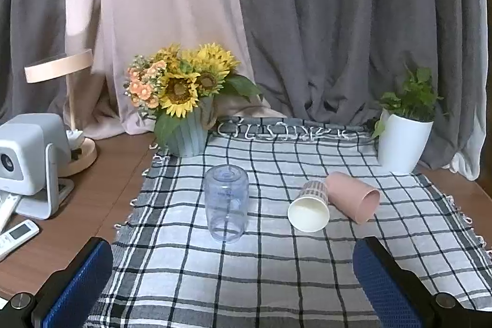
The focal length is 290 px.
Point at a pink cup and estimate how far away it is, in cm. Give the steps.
Pixel: (353, 197)
Edges: (341, 211), (359, 179)
Size in pixels = √((359 - 341)² + (211 - 179)²) = 37 px
True size ≈ 6.8 cm
Distance from the camera = focal length · true size / size in pixels = 290 · 6.8 / 37 = 53.3 cm
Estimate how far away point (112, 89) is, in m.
0.83
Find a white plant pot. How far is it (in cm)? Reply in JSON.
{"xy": [403, 139], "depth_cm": 61.5}
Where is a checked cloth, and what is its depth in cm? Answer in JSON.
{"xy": [274, 302], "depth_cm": 37.1}
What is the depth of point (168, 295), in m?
0.38
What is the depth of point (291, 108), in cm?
84.0
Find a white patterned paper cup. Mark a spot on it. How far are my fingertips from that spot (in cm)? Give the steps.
Where the fingertips would meet: pixel (232, 232), depth ≈ 13.1 cm
White patterned paper cup: pixel (308, 210), depth ≈ 48.7 cm
Ahead = object depth - fingertip depth = 48.7 - 13.1 = 35.6 cm
Right of the fingertips ≈ 13.1 cm
Down from the fingertips ≈ 5.9 cm
Straight-line distance = √(ahead² + right² + down²) = √(35.6² + 13.1² + 5.9²) = 38.4 cm
